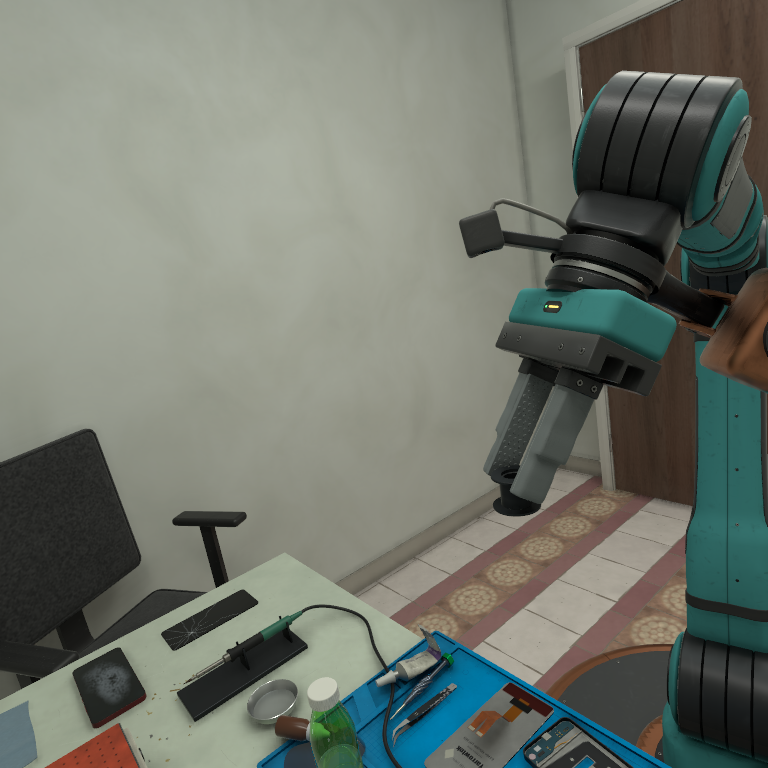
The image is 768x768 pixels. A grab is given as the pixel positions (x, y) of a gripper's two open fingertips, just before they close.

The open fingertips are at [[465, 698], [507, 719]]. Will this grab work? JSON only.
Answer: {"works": false, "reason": "slips"}

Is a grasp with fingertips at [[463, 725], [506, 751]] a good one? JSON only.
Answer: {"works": true}

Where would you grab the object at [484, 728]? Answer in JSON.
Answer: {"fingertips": [[466, 758], [506, 711]]}

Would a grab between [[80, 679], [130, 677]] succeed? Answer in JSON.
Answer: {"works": false, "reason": "too_narrow"}

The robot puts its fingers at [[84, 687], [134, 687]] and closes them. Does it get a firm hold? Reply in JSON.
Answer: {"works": false, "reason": "too_narrow"}

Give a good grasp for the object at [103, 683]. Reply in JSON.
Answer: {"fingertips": [[76, 703], [138, 669]]}

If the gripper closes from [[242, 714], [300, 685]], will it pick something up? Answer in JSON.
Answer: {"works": true}

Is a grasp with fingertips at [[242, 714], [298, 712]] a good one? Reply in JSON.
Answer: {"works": false, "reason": "blocked"}

